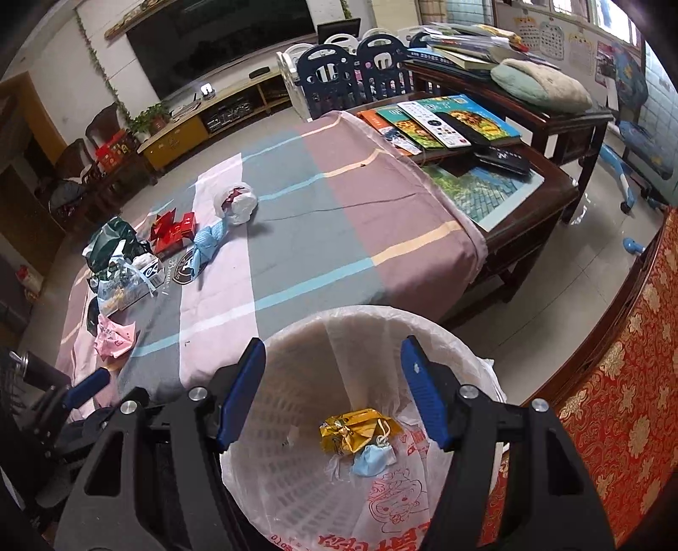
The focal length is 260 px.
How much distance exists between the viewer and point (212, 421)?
6.7 centimetres

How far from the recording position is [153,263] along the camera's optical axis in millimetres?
405

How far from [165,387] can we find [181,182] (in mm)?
2025

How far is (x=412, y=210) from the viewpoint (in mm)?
347

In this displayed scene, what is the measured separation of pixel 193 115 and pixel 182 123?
123 mm

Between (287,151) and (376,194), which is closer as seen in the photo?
(376,194)

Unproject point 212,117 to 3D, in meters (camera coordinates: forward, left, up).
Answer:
(1.844, 1.113, 1.421)

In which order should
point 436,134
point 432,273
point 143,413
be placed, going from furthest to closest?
point 436,134 > point 432,273 > point 143,413

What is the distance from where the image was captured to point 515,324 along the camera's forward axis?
0.65 m

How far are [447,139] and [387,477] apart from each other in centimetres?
53.7

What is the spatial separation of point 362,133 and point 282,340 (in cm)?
44.1

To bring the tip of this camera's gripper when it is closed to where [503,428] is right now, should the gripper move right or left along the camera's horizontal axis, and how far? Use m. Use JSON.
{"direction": "right", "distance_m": 0.053}

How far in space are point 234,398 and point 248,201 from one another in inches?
13.20

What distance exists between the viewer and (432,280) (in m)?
0.30

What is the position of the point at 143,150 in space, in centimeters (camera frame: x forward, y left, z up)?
(169.6, 175.6, 114.0)

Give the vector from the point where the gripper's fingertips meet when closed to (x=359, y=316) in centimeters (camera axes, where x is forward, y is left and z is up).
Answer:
(14.3, -2.4, -0.7)

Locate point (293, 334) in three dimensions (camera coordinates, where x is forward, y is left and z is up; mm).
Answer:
(278, 46, -65)

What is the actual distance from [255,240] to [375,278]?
0.20 m

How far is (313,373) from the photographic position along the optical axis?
0.31m

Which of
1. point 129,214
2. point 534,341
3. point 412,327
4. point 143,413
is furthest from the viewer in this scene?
point 129,214

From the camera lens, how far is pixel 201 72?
5.574 feet

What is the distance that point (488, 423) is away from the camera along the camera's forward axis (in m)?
0.06

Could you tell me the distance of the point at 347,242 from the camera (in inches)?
13.51

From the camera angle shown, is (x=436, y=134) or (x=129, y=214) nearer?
(x=436, y=134)

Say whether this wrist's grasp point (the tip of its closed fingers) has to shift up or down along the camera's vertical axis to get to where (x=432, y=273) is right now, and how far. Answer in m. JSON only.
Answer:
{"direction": "up", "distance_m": 0.039}

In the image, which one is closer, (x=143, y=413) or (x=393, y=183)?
(x=143, y=413)

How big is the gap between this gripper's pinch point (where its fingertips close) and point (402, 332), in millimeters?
153
